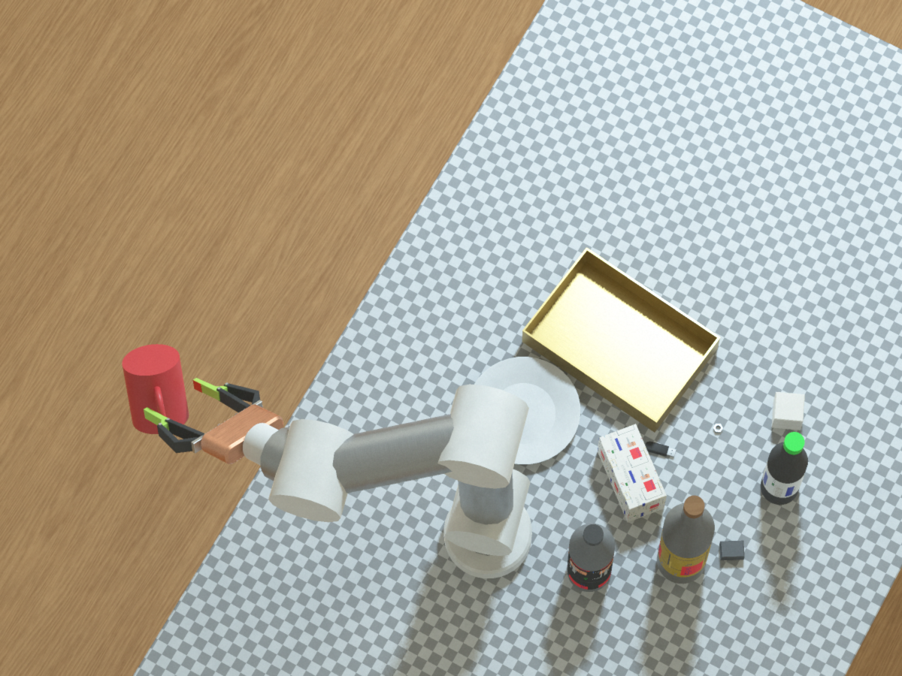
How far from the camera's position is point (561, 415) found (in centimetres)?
425.3

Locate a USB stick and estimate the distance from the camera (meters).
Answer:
(660, 449), 4.231 meters

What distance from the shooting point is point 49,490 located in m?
5.080

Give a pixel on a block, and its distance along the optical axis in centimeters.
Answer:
(731, 550), 416.4 centimeters

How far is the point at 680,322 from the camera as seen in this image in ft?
14.103

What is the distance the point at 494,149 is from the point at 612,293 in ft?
1.039

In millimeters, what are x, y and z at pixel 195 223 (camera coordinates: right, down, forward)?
(-497, -223, 5259)

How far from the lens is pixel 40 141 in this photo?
5324 millimetres

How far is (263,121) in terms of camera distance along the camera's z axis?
533.0 cm

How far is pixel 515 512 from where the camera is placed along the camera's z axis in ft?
13.187

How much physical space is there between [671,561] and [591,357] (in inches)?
15.53

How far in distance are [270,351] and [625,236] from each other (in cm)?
103.6

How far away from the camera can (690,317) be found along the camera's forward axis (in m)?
4.259

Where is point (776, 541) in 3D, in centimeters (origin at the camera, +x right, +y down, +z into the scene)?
(50.5, 31.5, 418.6)

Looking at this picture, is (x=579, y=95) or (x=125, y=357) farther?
(x=579, y=95)

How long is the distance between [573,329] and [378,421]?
345mm

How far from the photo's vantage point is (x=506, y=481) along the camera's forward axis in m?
3.695

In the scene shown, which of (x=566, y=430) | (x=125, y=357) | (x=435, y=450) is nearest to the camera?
(x=435, y=450)

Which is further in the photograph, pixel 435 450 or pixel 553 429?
pixel 553 429
